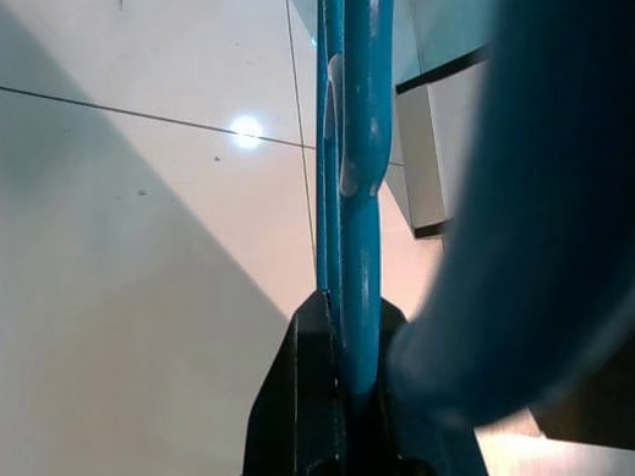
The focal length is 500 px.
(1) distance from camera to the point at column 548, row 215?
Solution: about 6.6 centimetres
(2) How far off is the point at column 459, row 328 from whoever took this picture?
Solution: about 7.3 centimetres
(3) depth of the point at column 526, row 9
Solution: about 5.9 centimetres
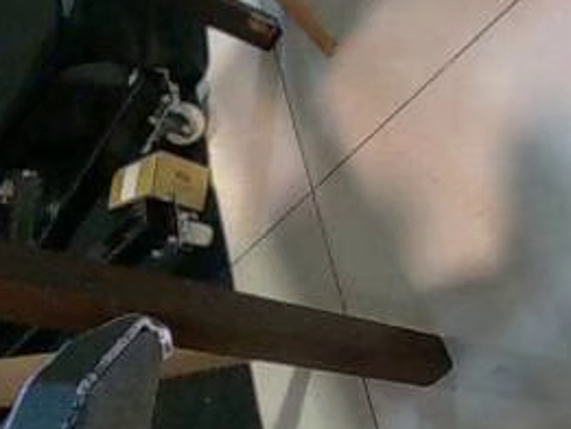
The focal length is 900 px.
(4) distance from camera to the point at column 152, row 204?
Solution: about 137.1 centimetres
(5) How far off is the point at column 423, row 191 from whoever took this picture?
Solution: about 104.1 centimetres
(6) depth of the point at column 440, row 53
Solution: about 107.0 centimetres
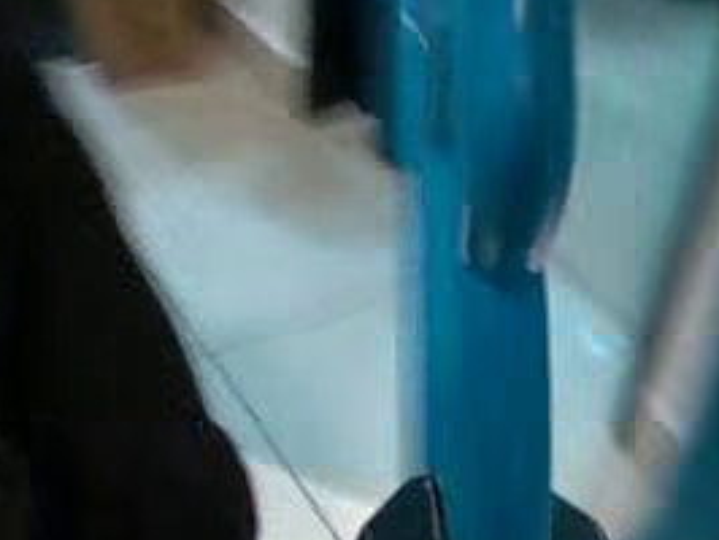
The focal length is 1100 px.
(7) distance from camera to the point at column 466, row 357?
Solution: about 7.0 centimetres
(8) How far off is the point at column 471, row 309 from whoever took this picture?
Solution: about 7.0 centimetres
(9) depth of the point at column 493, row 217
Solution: about 6.8 centimetres
